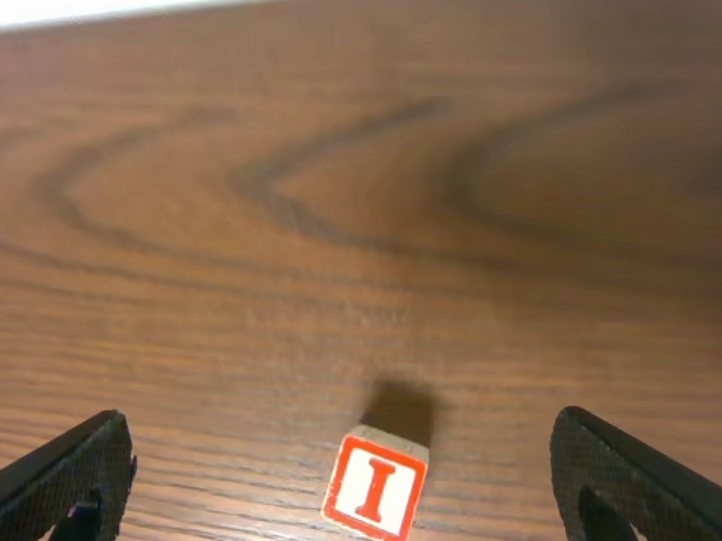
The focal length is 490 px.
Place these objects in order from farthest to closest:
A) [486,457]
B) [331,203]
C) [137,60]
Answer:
1. [137,60]
2. [331,203]
3. [486,457]

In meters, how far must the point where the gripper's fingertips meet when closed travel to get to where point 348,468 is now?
0.078

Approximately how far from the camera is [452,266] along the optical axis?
0.675 ft

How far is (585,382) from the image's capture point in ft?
0.627

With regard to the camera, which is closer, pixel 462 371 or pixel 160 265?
pixel 462 371

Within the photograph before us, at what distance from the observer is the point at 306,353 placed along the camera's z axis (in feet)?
0.682

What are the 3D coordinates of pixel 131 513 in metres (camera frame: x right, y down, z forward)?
(-0.100, 0.106, 0.206)

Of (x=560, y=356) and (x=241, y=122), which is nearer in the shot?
(x=560, y=356)

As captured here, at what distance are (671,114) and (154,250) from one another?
232 millimetres

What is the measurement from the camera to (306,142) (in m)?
0.225

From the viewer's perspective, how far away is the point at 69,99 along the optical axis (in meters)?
0.250

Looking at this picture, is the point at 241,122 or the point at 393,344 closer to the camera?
the point at 393,344

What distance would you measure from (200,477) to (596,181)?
20.7 cm

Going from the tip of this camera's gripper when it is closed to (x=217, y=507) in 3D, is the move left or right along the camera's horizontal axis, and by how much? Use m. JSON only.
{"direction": "left", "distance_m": 0.055}

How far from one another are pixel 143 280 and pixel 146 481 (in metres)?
0.090

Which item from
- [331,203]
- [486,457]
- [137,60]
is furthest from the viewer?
[137,60]

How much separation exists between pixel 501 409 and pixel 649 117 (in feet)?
0.439

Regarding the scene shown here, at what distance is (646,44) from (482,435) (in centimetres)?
17.7

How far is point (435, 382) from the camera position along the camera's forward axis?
0.651 ft

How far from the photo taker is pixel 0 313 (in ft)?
0.765

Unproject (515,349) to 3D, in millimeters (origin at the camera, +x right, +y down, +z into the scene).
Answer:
(61, 31, 197)

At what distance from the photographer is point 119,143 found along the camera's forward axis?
240mm

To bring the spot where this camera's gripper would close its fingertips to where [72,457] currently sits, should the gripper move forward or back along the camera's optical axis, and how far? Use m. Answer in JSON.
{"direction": "back", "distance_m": 0.019}

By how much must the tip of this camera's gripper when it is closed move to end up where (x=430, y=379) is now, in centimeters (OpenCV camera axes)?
(3.3, 1.0, 10.4)

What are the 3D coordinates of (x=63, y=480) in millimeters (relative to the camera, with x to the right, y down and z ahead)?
(-46, 33, 73)

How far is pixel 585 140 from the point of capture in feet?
0.681

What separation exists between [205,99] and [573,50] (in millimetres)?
171
